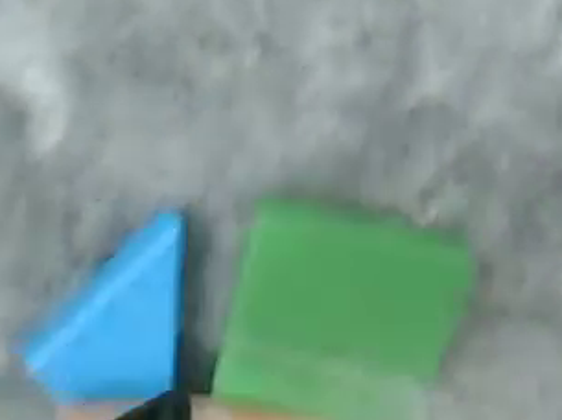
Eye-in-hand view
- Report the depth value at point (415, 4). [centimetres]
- 12.5 centimetres.
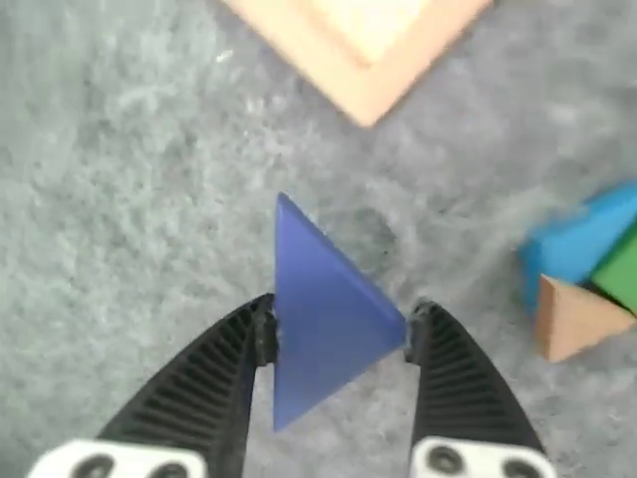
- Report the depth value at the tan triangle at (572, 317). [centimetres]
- 13.2 centimetres.
